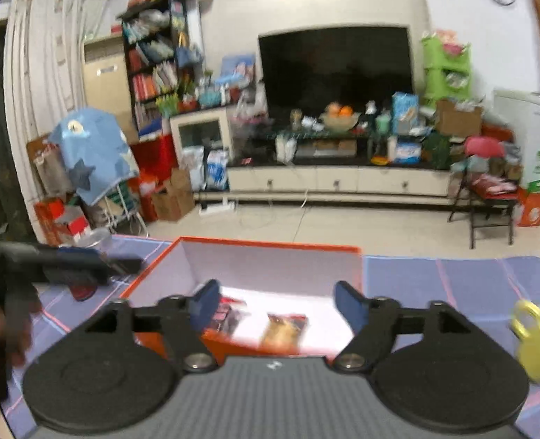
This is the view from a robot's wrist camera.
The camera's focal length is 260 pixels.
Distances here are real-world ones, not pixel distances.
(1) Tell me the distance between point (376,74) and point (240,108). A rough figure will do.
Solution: Approximately 3ft
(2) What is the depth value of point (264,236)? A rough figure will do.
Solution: Approximately 5ft
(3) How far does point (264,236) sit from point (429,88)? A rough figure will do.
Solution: Approximately 5ft
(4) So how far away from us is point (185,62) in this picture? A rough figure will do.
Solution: Approximately 6ft
